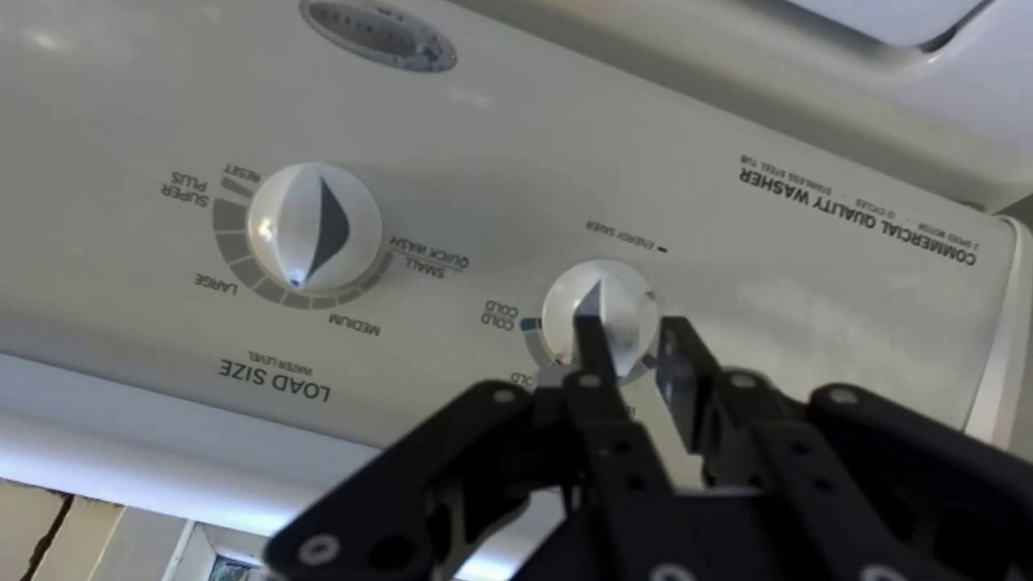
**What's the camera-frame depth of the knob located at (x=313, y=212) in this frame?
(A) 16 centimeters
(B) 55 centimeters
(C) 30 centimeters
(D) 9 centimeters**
A

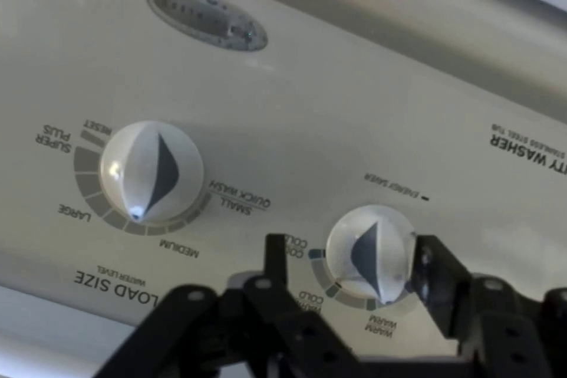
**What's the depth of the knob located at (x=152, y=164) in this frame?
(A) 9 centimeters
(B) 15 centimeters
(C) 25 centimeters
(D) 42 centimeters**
B

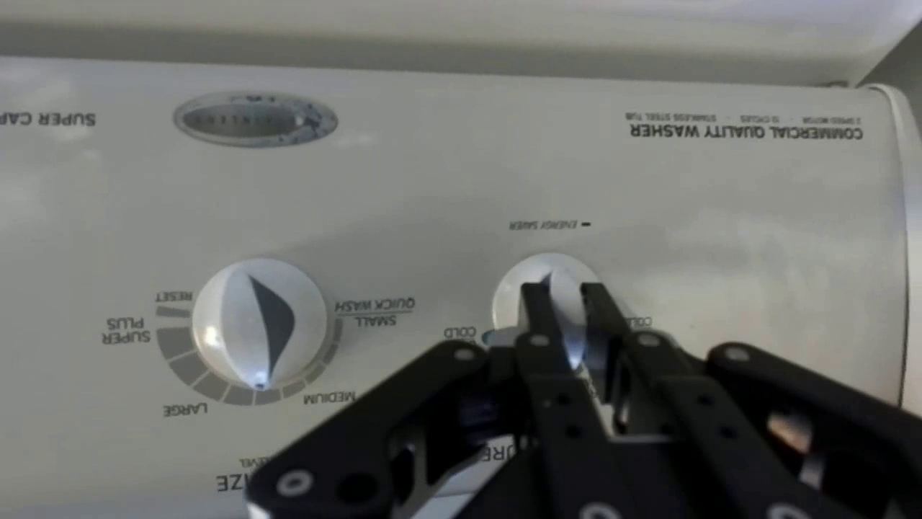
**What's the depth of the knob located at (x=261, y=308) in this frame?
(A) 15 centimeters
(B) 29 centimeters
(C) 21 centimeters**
A

